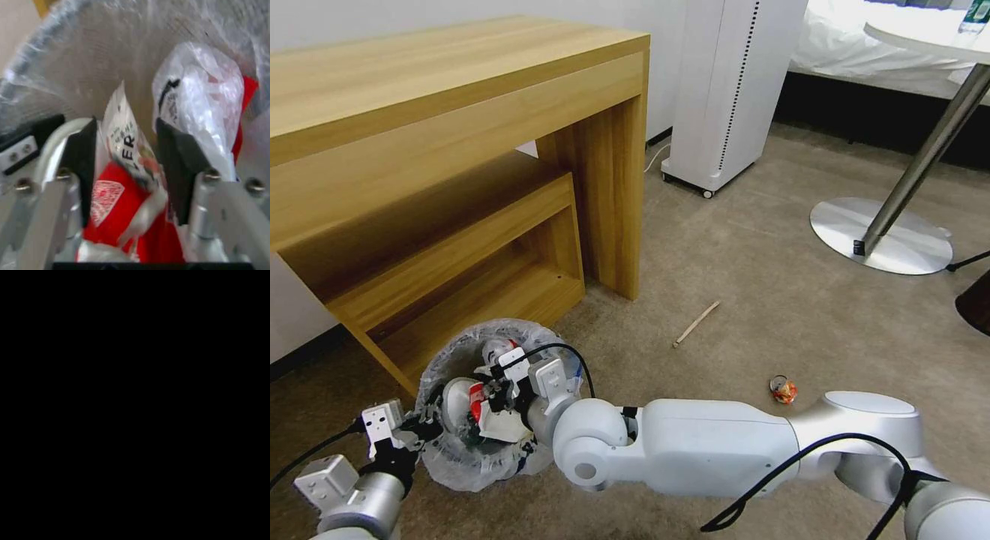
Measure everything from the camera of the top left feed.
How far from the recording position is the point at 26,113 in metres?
0.150

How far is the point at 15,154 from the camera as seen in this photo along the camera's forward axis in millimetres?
143

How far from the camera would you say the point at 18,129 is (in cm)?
14.8

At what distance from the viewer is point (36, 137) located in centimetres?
15.6
